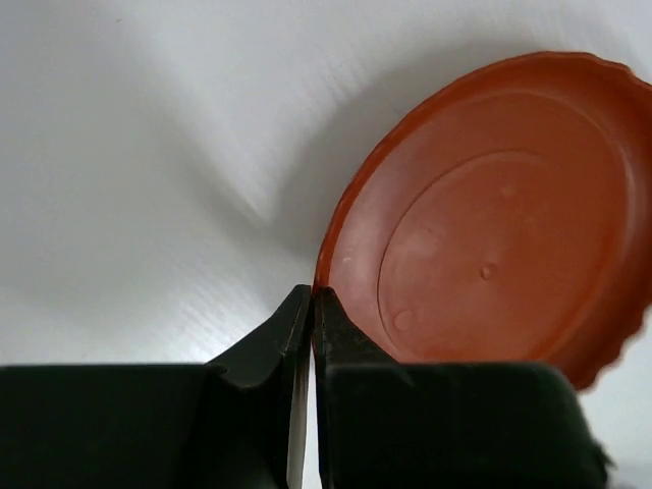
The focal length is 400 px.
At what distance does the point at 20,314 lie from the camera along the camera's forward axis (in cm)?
14.9

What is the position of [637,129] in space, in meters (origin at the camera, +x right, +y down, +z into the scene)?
(0.122, -0.048, 0.156)

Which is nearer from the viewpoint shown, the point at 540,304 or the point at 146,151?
the point at 146,151

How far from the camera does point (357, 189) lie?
0.143 metres

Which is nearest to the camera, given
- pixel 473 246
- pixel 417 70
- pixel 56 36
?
pixel 56 36

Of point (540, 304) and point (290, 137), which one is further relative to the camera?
point (540, 304)

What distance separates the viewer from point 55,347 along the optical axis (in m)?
0.157

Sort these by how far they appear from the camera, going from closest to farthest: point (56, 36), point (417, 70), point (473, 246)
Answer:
point (56, 36) → point (417, 70) → point (473, 246)

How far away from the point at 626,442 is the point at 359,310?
233 millimetres

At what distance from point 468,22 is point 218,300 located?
14.0 centimetres

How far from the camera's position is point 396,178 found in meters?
0.145

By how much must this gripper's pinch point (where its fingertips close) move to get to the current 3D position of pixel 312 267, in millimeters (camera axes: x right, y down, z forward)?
(-1, -9, 16)

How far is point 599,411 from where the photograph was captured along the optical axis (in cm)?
24.2

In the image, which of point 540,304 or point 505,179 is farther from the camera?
point 540,304

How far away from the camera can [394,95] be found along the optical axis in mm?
145

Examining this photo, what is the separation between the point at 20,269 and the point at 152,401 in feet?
0.483

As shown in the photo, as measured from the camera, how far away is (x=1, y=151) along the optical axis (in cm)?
12.7

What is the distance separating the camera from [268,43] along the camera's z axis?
13.0cm

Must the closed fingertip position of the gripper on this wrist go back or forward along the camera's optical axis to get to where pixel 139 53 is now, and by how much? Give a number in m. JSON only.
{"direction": "back", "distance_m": 0.025}

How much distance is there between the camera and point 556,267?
17.8 cm

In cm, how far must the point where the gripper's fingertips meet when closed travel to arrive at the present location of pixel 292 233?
2.6

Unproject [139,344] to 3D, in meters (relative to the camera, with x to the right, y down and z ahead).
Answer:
(-0.078, 0.039, 0.163)

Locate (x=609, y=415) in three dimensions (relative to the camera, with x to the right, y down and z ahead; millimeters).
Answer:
(175, 103, 246)

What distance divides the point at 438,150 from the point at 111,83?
11.2cm

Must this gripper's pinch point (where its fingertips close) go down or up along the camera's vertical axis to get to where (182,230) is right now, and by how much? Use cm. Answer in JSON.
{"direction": "up", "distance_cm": 2.4}

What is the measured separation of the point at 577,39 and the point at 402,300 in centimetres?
12.0
